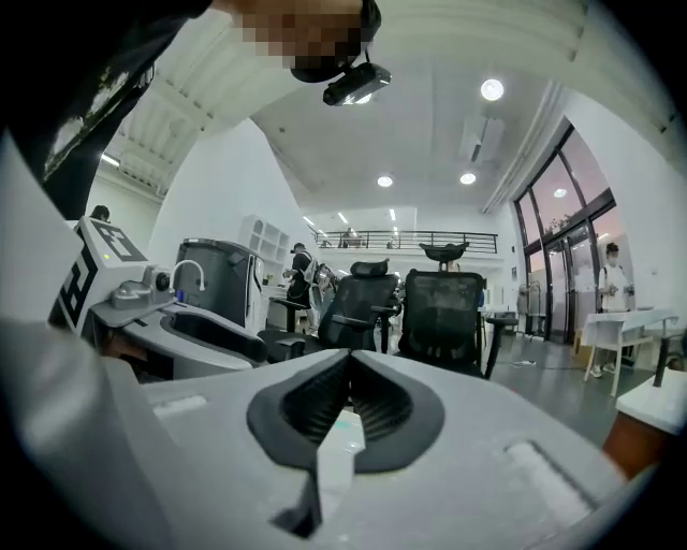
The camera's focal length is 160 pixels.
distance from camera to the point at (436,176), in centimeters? ~485.0 cm.
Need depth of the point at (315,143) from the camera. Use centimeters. ~445.8 cm.
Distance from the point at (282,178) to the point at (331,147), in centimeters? ~261.2 cm.
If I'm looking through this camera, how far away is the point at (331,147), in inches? ~180.8 in.
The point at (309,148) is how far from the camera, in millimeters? ~4691 mm.
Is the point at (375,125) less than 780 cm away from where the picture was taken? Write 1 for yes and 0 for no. 1
